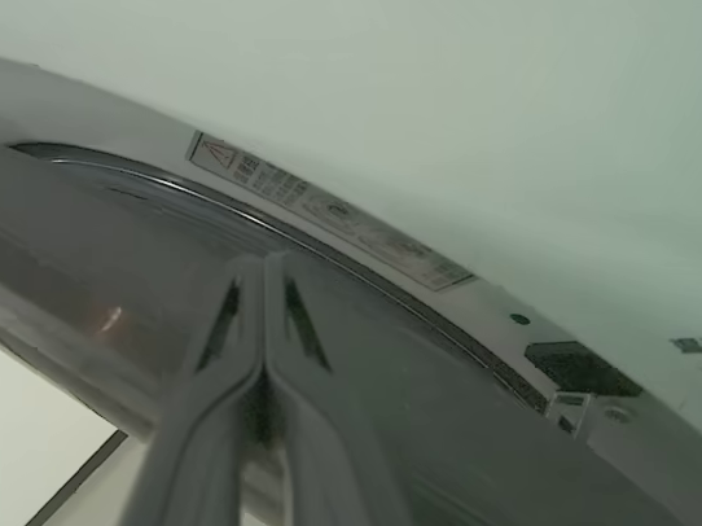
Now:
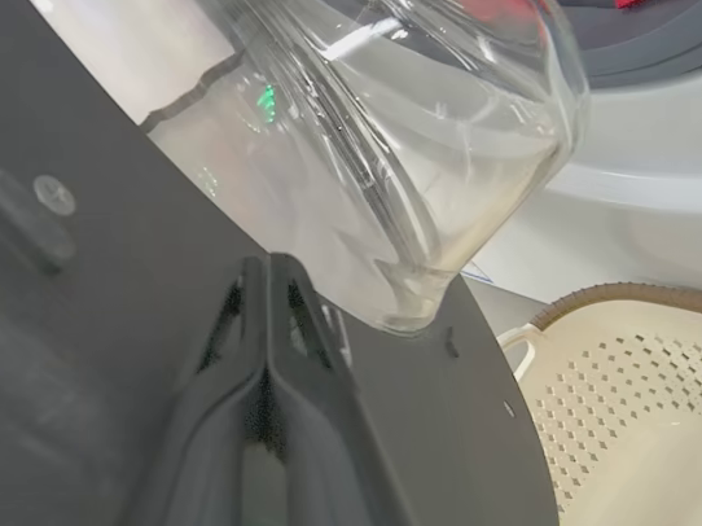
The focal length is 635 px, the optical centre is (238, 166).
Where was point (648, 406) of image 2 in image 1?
out of view
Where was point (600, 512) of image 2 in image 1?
out of view
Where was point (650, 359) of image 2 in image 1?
out of view
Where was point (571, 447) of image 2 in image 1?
out of view
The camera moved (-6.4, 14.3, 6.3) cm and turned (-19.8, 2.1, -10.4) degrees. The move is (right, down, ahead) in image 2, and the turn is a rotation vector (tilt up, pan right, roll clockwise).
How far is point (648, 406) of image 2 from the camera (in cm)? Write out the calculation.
Same point in image 1: out of view, so can't triangulate
Depth ≈ 47.5 cm
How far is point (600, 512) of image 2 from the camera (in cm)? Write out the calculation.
Same point in image 1: out of view, so can't triangulate
Depth ≈ 46.1 cm
